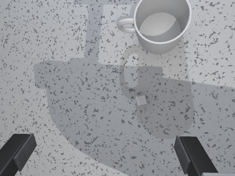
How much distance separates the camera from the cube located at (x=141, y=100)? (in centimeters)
32.1
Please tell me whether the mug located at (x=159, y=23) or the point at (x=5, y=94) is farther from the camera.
point at (x=5, y=94)
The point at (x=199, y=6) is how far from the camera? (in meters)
0.315
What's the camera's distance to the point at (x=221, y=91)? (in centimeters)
30.7
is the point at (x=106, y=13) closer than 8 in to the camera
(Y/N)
N
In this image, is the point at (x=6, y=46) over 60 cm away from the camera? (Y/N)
N
